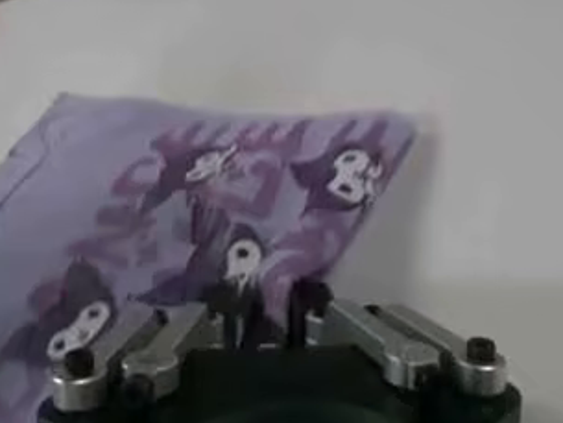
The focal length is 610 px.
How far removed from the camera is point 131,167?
13.69 inches

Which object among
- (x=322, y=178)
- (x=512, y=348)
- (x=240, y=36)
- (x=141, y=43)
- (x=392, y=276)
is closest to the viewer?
(x=512, y=348)

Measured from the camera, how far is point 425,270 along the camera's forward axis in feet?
0.720

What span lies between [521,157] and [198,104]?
20.3 centimetres

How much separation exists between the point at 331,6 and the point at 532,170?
19.7cm

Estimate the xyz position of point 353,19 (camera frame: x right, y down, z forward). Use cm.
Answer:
(4.2, -11.2, 35.6)

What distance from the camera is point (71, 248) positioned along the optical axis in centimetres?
31.7

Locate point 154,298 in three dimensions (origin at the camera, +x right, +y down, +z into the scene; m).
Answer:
(-0.056, 0.038, 0.271)

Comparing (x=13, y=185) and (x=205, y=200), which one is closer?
(x=205, y=200)

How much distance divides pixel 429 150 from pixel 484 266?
6.6 centimetres

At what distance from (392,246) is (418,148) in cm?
5.2

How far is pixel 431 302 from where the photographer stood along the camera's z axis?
0.691 ft

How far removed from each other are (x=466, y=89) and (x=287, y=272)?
0.118 metres

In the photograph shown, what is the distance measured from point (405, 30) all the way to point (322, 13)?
0.236ft

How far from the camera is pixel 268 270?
242 mm

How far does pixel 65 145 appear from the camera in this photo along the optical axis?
0.404m

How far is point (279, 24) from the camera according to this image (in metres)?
0.393

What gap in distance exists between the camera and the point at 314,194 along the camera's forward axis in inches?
10.38

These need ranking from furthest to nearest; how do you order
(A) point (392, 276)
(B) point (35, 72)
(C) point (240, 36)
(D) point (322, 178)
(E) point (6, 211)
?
(B) point (35, 72)
(C) point (240, 36)
(E) point (6, 211)
(D) point (322, 178)
(A) point (392, 276)

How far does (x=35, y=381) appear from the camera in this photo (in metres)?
0.273

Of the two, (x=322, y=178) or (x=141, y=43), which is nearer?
(x=322, y=178)

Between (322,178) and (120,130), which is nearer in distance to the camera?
(322,178)

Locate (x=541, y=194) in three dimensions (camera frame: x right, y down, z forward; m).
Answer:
(0.093, -0.006, 0.218)
